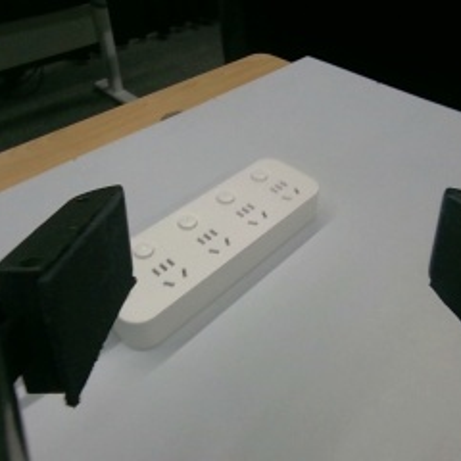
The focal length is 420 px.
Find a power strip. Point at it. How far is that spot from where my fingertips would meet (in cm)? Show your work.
Where the fingertips would meet: at (270, 212), depth ≈ 10.8 cm
Power strip: at (219, 246), depth ≈ 31.2 cm
Forward = object depth - fingertip depth = 31.2 - 10.8 = 20.4 cm
Right of the fingertips ≈ -2.9 cm
Down from the fingertips ≈ 1.7 cm
Straight-line distance = sqrt(forward^2 + right^2 + down^2) = sqrt(20.4^2 + (-2.9)^2 + 1.7^2) = 20.7 cm
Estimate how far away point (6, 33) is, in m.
1.607
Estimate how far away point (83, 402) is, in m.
0.256
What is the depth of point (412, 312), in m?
0.309
